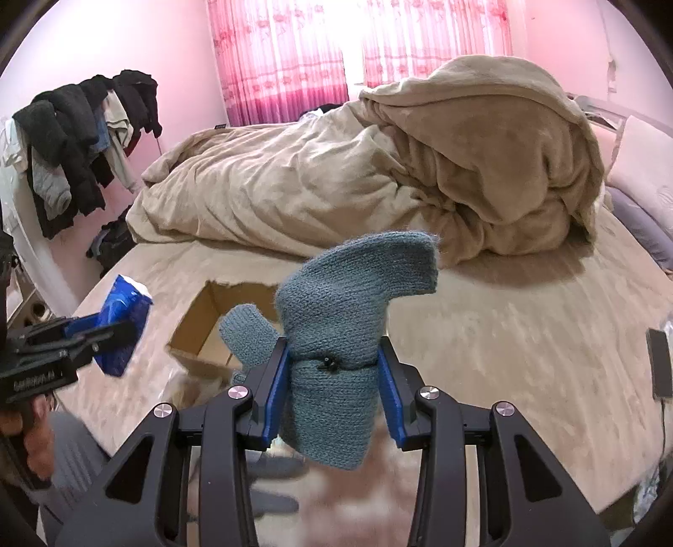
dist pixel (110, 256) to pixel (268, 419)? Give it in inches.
65.9 in

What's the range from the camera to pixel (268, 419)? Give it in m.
0.068 m

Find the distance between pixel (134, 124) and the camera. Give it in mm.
1073 mm

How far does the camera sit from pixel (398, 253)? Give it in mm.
110 mm

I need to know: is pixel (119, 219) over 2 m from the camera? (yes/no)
no

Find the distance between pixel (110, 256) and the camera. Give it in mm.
1115 mm

